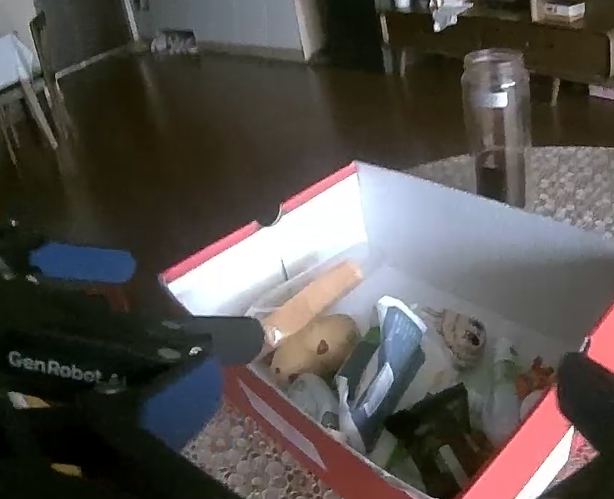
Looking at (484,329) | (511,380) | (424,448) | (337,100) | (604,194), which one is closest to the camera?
(424,448)

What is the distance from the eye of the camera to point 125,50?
4.96m

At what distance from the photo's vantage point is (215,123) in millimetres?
2698

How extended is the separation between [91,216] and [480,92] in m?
1.98

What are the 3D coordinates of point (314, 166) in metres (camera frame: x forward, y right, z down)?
(2.019, 0.024, -0.305)

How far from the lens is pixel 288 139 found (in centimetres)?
228.7

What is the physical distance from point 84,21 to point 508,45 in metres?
4.19

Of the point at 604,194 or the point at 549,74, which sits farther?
the point at 549,74

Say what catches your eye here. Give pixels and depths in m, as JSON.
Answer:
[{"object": "dark glossy wooden floor", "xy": [228, 118], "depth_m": 2.712}]

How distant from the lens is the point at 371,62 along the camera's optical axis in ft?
8.85

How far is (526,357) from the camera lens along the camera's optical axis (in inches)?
15.51

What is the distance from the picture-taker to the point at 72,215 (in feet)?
7.25

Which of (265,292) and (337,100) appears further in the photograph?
(337,100)

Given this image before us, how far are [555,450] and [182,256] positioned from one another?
60.94 inches

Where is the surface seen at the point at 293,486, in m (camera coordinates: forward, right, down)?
(0.356, -0.014, 0.164)

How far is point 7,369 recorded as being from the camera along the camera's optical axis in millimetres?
135

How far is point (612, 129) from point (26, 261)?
1939 millimetres

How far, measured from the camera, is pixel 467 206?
0.41 m
